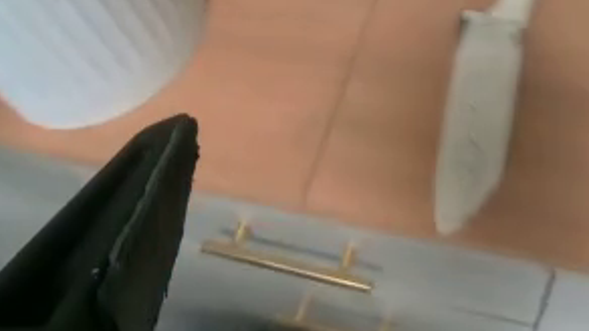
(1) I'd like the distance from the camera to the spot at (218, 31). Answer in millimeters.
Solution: The depth is 495 millimeters.
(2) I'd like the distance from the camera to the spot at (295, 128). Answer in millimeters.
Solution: The depth is 446 millimeters.
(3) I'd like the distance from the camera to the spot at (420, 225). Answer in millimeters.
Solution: The depth is 400 millimeters.
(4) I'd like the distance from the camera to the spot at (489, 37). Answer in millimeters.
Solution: The depth is 425 millimeters.
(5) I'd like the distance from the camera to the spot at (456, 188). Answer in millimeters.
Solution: The depth is 393 millimeters.
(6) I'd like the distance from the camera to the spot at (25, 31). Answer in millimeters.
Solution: The depth is 391 millimeters.
